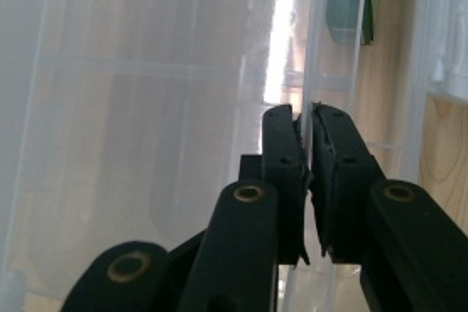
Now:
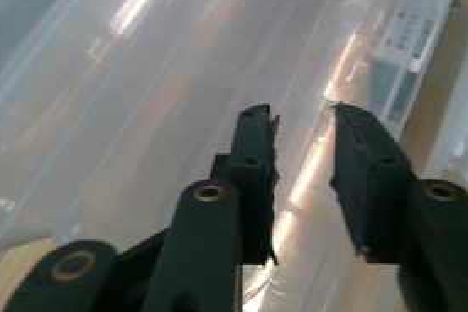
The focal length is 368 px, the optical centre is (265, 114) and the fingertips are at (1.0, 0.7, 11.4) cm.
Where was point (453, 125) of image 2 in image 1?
[427, 43]
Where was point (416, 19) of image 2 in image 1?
out of view
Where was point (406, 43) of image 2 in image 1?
out of view
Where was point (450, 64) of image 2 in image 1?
out of view
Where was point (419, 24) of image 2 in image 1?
out of view
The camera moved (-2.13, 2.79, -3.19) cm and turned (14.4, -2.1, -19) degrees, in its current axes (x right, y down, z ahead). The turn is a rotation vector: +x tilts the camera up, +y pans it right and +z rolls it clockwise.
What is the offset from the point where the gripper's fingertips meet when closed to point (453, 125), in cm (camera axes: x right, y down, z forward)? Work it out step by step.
In image 1: (427, 43)
Lens distortion: small
With the camera's turn undone = (427, 43) rotated by (-14.4, 2.1, 19) degrees = (443, 194)
Parallax in y = 194 - 125 = 69 px
Pixels from centre = 194 - 114 = 80 px
Depth = (focal length · move down - pixels from centre · move ahead) / parallax = (368 · 2.79 - 80 · (-3.19)) / 69 = (1026.72 - (-255.2)) / 69 = 1281.92 / 69 = 18.6 cm
Right of the camera = (x - centre x) · depth / focal length = (453 - 265) · 18.6 / 368 = 9.5 cm
Down from the camera = (y - centre y) · depth / focal length = (125 - 114) · 18.6 / 368 = 0.6 cm
Offset = (right, down, depth) - fingertips = (9.5, 0.6, 18.6) - (1.0, 0.7, 11.4) = (8.5, -0.1, 7.2) cm
Is that point where the fingertips would close? no
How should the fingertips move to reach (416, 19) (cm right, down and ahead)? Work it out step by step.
In image 1: out of view, so can't triangulate
Depth by eye ≈ 21.8 cm
Right of the camera = (x - centre x) · depth / focal length = (416 - 265) · 21.8 / 368 = 8.9 cm
Down from the camera = (y - centre y) · depth / focal length = (19 - 114) · 21.8 / 368 = -5.6 cm
Offset = (right, down, depth) - fingertips = (8.9, -5.6, 21.8) - (1.0, 0.7, 11.4) = (7.9, -6.3, 10.4) cm
Is that point where the fingertips would close? no
